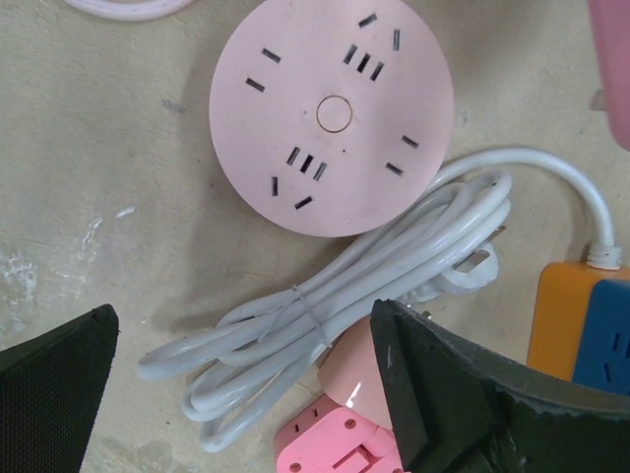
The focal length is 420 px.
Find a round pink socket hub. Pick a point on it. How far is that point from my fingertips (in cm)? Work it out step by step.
Where the fingertips would meet: pixel (250, 309), depth ≈ 14.8 cm
Round pink socket hub: pixel (332, 112), depth ≈ 16.9 cm
Forward = object depth − fingertip depth = 16.9 − 14.8 = 2.1 cm
Right of the fingertips ≈ 3.2 cm
Down from the fingertips ≈ -7.5 cm
Total distance = √(forward² + right² + down²) = √(2.1² + 3.2² + (-7.5)²) = 8.4 cm
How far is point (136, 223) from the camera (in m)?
0.199
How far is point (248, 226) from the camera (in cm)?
20.4
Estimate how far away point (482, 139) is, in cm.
20.6
